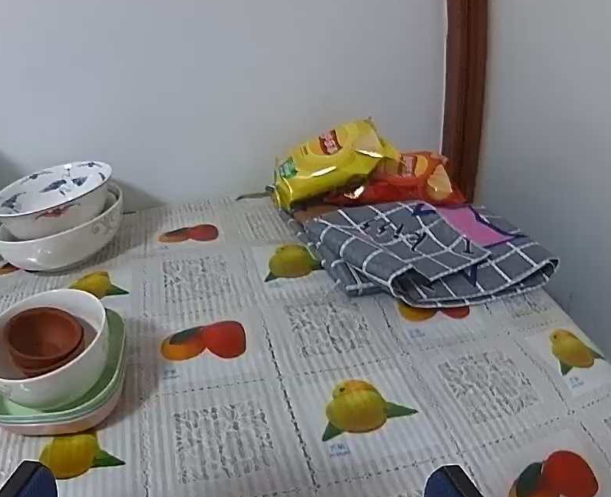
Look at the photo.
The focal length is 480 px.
**Question:** From where the camera stands, is the point at (218, 36) or the point at (104, 302) closer? Reply in plain English.
**Answer:** The point at (104, 302) is in front.

**Question:** Depth estimate for the point at (366, 390), please. Use m. Reply in plain English.
**Answer:** About 0.406 meters.

**Question:** please estimate depth for the point at (358, 364)
Use m. Reply in plain English.
**Answer:** Looks like 0.436 meters.

